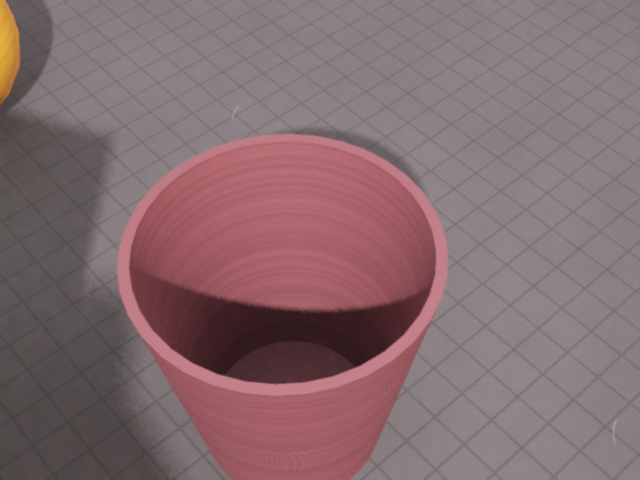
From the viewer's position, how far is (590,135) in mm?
385

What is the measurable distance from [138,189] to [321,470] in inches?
6.15

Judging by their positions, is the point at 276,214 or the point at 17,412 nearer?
the point at 276,214

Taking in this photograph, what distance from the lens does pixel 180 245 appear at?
26.1 centimetres

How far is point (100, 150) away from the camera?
0.38 m

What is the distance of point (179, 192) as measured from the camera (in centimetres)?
25.1

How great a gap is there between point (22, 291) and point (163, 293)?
0.10 metres

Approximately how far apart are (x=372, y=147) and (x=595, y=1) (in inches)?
6.01

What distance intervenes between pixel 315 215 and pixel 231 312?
0.153 ft

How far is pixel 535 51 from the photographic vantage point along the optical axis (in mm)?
420

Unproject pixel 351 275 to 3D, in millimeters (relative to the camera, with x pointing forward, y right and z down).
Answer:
(285, 10, 11)

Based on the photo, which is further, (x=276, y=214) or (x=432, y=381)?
(x=432, y=381)

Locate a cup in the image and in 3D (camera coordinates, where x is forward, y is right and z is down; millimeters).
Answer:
(284, 298), at (301, -12, 20)

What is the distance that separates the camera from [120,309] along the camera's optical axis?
0.33m

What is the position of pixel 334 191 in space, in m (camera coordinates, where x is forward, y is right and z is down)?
(0.266, 0.004, -0.014)

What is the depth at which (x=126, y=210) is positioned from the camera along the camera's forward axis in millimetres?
360

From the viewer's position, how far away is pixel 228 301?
0.955 ft

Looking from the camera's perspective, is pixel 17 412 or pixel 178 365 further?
pixel 17 412
